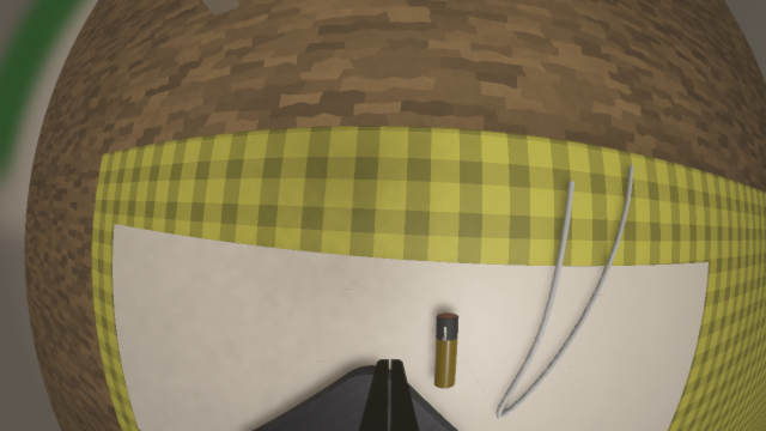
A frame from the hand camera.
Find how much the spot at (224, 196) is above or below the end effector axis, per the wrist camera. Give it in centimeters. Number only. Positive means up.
3.2
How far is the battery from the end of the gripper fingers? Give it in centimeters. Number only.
10.4
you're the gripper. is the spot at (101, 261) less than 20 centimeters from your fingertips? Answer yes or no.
No.
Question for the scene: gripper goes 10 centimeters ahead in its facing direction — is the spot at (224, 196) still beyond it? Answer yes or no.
Yes.
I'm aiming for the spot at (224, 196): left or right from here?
left
